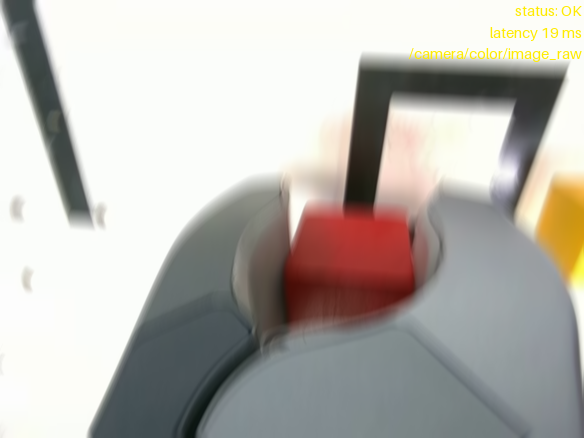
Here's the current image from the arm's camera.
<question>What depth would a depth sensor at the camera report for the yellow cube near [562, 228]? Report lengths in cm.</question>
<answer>18.4</answer>
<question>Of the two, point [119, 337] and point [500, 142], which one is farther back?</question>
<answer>point [119, 337]</answer>
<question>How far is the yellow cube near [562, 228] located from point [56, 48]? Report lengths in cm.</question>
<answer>29.0</answer>
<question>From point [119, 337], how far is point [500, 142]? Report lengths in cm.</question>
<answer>31.4</answer>
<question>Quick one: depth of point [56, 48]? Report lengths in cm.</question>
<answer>19.5</answer>
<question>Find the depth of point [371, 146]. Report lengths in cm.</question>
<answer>19.6</answer>
